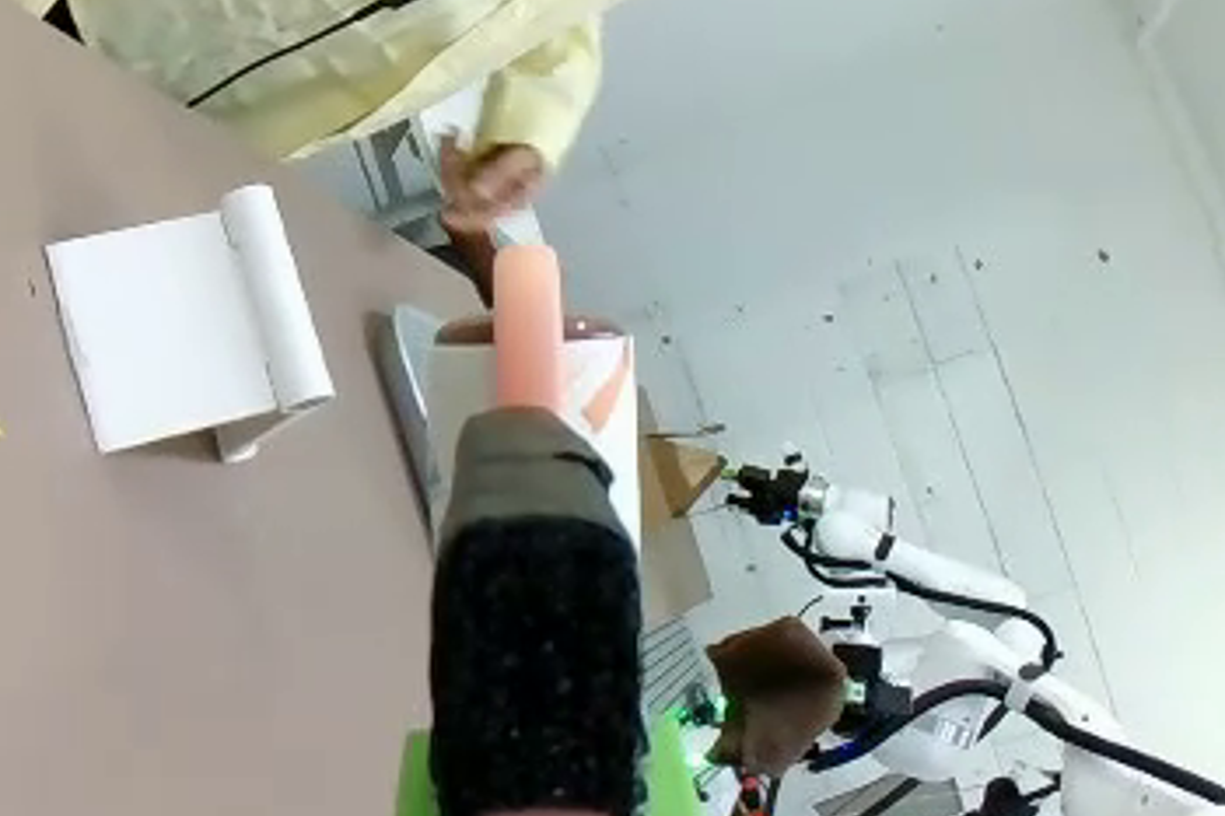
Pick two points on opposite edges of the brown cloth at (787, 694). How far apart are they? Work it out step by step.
True size ≈ 11.5 cm
Opposite edges: (727, 697), (846, 693)
Size in pixels = √((846 - 727)² + (697 - 693)²) = 119 px
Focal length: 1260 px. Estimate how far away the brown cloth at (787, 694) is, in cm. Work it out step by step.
Depth = focal length · true size / size in pixels = 1260 · 11.5 / 119 = 121.8 cm
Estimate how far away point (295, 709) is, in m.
0.642
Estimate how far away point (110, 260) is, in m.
0.563
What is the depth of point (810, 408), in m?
3.952
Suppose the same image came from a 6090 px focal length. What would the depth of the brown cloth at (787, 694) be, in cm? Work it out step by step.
Depth = focal length · true size / size in pixels = 6090 · 11.5 / 119 = 588.5 cm
